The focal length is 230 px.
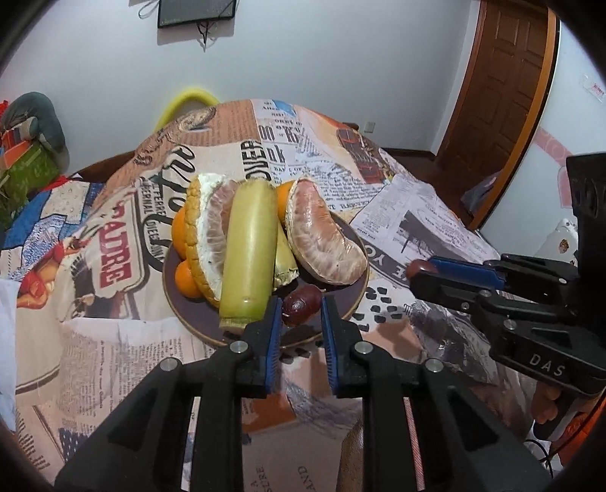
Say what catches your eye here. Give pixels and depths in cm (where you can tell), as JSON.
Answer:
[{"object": "dark red jujube", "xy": [301, 305], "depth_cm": 12.1}, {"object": "wooden door", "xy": [504, 76]}, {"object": "dark round plate", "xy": [205, 314], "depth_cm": 16.6}]

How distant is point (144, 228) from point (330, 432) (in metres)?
0.280

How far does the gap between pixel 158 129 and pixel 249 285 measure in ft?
4.503

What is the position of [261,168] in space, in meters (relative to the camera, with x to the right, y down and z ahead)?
(-0.068, -0.121, 0.355)

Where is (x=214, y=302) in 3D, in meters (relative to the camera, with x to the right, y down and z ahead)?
(-0.067, 0.044, 0.163)

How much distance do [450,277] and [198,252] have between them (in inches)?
6.43

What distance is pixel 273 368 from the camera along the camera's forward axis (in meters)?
0.074

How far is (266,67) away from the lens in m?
1.030

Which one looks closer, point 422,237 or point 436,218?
point 422,237

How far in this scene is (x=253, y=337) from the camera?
86 millimetres

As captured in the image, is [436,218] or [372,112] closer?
[436,218]

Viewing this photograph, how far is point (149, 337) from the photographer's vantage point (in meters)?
0.148

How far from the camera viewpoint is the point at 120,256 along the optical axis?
195 millimetres

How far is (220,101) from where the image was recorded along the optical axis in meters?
1.095

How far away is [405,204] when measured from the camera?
0.325 m

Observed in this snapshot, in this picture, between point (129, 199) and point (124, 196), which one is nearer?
point (129, 199)

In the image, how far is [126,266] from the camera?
186 millimetres

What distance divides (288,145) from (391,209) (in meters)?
0.249
